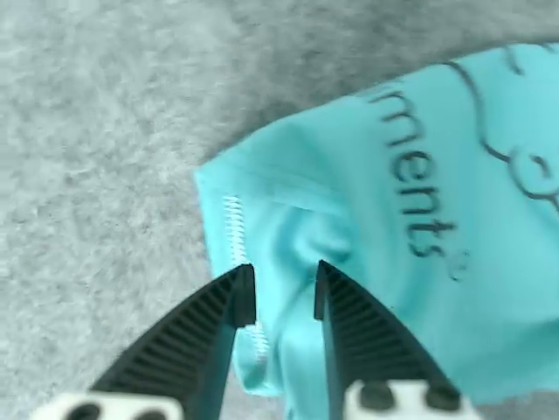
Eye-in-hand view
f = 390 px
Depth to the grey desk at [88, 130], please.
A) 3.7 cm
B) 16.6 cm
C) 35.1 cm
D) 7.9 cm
B) 16.6 cm
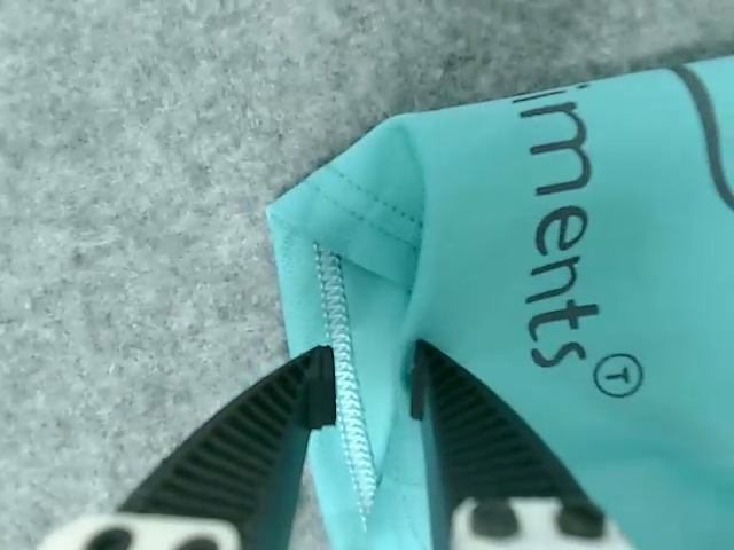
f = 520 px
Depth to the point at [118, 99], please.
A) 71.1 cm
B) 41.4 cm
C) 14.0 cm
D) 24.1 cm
C) 14.0 cm
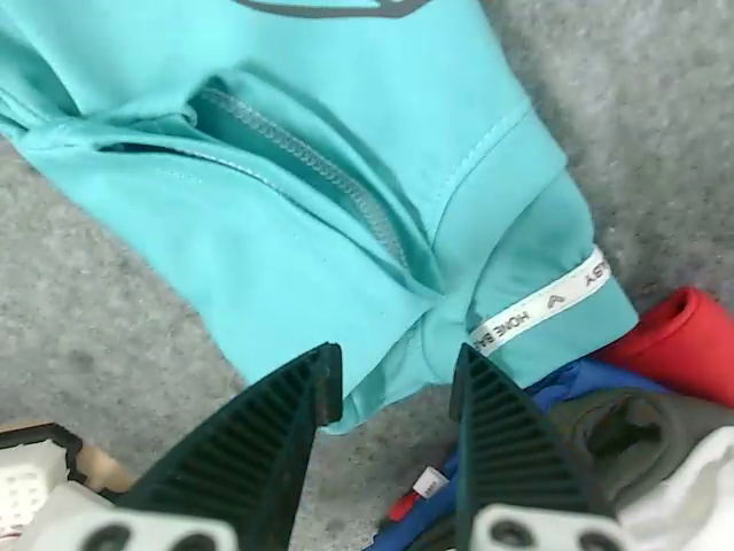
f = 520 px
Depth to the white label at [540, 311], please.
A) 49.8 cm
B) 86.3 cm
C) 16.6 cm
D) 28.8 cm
C) 16.6 cm
